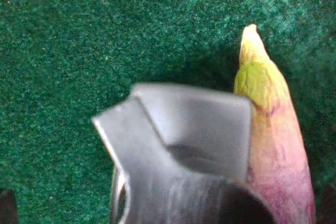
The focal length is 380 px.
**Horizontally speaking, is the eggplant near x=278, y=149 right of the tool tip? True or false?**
true

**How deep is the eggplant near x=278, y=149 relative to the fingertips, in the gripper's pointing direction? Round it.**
approx. 3 cm

